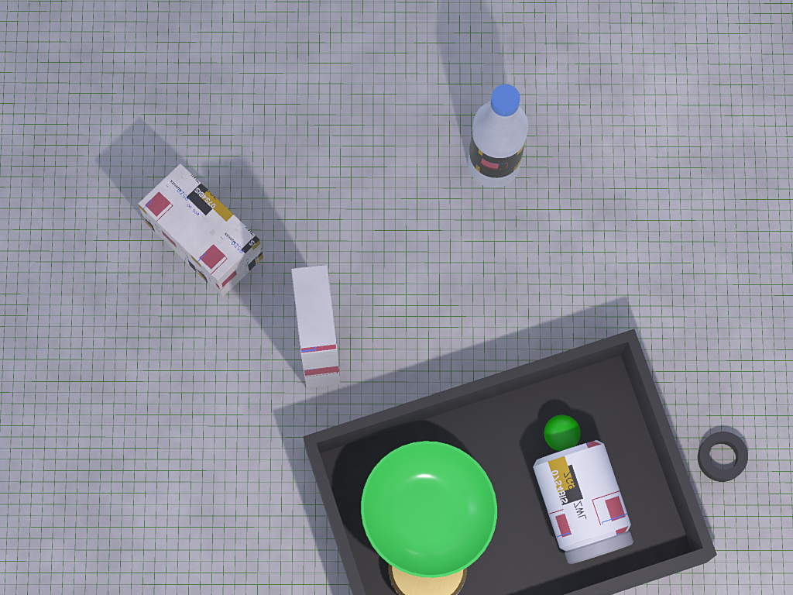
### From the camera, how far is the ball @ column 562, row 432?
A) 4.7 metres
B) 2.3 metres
B) 2.3 metres

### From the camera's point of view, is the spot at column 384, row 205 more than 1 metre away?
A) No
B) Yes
B) Yes

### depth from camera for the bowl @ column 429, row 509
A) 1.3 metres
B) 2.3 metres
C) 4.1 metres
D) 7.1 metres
B) 2.3 metres

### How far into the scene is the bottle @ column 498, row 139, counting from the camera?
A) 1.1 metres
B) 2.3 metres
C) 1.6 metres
B) 2.3 metres

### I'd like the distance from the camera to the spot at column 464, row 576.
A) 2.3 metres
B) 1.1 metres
A) 2.3 metres

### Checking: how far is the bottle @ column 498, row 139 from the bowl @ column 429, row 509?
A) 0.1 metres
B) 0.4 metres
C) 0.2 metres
B) 0.4 metres

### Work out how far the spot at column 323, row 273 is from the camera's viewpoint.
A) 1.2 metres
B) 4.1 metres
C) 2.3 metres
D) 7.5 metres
C) 2.3 metres

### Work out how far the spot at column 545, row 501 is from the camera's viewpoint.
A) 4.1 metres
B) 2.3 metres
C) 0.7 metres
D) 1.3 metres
B) 2.3 metres

